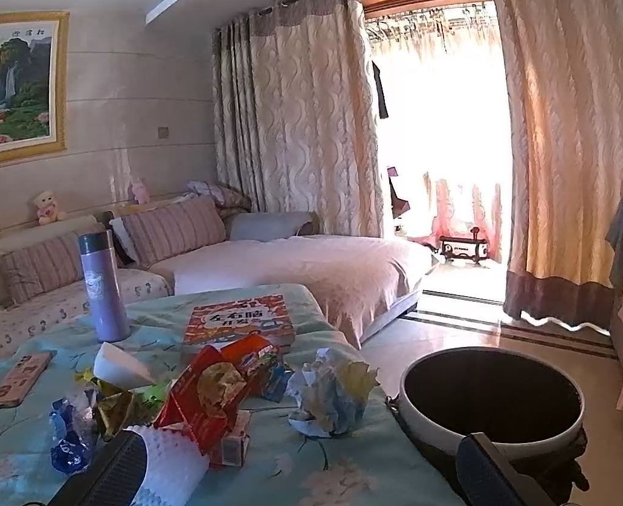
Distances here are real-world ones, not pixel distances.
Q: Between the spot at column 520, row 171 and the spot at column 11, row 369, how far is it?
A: 6.7 ft
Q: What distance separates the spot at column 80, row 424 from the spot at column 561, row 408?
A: 1.6 ft
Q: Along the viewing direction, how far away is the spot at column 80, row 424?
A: 0.9 ft
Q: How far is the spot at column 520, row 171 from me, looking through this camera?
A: 5.4 ft
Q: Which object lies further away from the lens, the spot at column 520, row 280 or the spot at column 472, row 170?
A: the spot at column 472, row 170
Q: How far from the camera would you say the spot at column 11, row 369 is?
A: 1.5 ft
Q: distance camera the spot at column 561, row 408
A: 1.0 ft
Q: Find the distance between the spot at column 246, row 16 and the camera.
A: 8.3 ft
